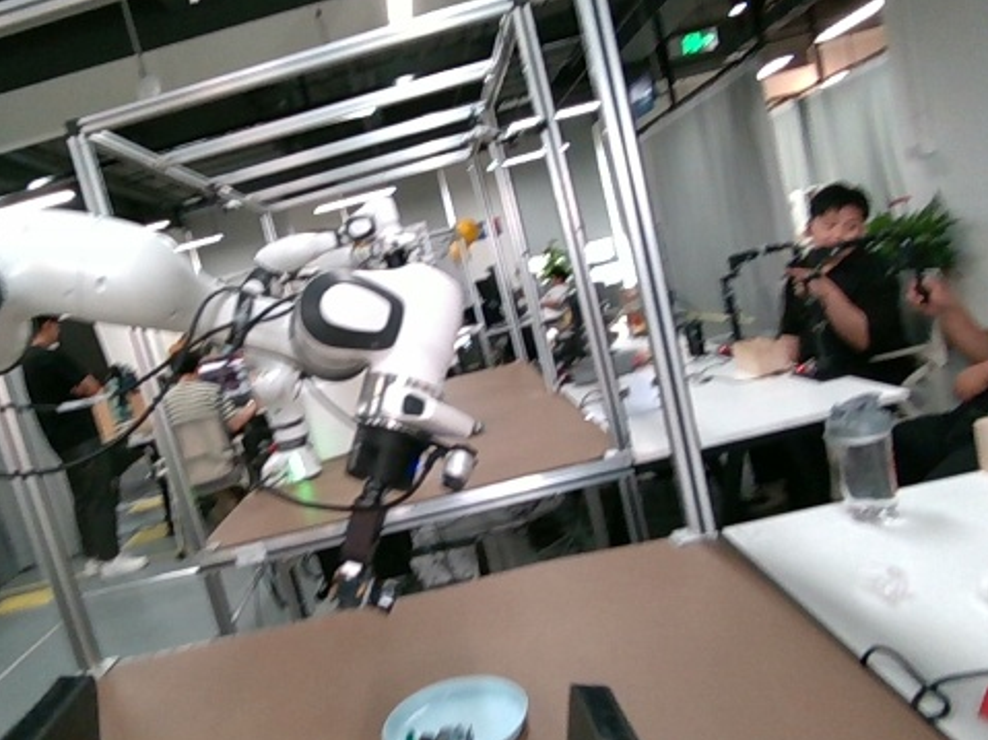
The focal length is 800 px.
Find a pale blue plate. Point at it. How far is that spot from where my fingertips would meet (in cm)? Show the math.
Where the fingertips would meet: pixel (340, 700), depth ≈ 16.4 cm
Pale blue plate: pixel (485, 703), depth ≈ 102.2 cm
Forward = object depth − fingertip depth = 102.2 − 16.4 = 85.8 cm
Right of the fingertips ≈ 13.0 cm
Down from the fingertips ≈ 31.8 cm
Total distance = √(forward² + right² + down²) = √(85.8² + 13.0² + 31.8²) = 92.4 cm
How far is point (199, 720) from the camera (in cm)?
120.3
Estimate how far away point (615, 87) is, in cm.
127.7
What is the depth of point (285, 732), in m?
1.101
